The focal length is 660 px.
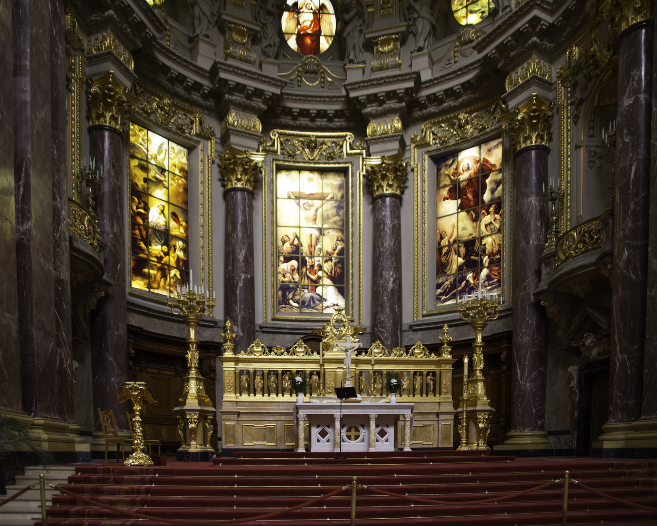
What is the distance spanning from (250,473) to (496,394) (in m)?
9.90

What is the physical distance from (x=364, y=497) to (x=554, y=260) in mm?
9161

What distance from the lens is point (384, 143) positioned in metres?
20.8

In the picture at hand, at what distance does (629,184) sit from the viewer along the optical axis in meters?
12.0

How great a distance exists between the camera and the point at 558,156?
1670cm

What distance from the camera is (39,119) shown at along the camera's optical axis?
10.9 meters

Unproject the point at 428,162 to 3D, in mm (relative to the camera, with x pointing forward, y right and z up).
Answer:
(20906, 3172, 3187)

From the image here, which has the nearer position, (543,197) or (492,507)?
(492,507)

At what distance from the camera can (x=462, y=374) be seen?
728 inches

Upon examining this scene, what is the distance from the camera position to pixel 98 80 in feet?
52.3

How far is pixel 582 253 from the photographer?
1404 cm

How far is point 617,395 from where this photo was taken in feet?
38.5

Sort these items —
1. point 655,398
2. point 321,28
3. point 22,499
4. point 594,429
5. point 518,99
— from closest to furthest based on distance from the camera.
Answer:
point 22,499 < point 655,398 < point 594,429 < point 518,99 < point 321,28

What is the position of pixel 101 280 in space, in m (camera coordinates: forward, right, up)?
(14.80, -5.09, -0.39)

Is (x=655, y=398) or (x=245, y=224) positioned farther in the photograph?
(x=245, y=224)

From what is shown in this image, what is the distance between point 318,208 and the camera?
850 inches

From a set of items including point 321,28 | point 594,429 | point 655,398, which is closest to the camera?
point 655,398

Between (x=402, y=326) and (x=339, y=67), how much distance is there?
29.6ft

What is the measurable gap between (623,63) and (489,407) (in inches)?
279

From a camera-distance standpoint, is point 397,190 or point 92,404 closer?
point 92,404

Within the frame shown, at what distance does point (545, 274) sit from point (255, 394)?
7.57 metres

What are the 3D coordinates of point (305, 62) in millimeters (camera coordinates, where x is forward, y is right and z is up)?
(22016, -772, 6705)

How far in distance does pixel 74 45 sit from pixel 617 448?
14.3m
